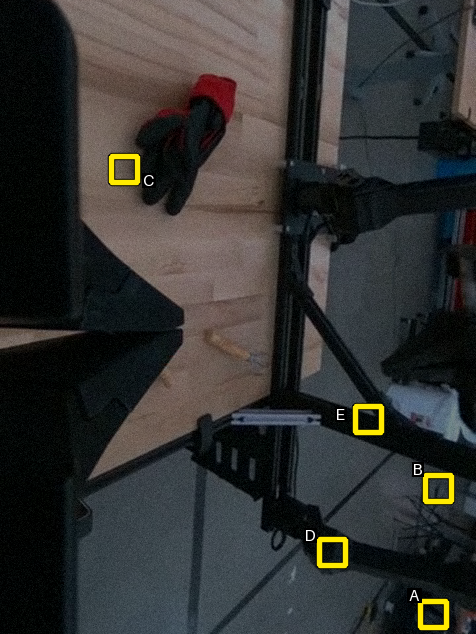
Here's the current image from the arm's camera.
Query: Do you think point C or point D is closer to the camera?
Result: Point C.
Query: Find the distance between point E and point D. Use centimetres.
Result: About 25 cm.
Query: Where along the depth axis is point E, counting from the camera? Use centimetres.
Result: About 70 cm.
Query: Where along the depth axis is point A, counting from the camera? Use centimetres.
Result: About 503 cm.
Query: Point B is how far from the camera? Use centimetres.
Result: About 559 cm.
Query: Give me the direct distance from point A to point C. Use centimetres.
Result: About 621 cm.
